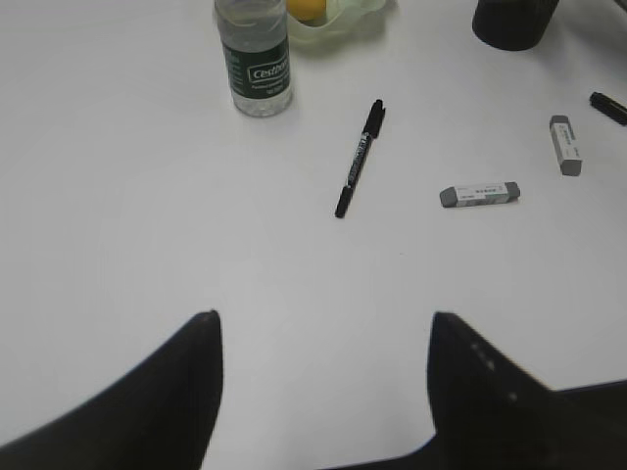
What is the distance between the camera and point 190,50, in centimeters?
52.3 cm
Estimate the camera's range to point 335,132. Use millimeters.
459 mm
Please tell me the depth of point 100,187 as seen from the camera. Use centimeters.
42.0 cm
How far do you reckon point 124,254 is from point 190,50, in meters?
0.252 m
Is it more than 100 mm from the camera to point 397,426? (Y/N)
Y
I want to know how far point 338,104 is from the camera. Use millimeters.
480 mm
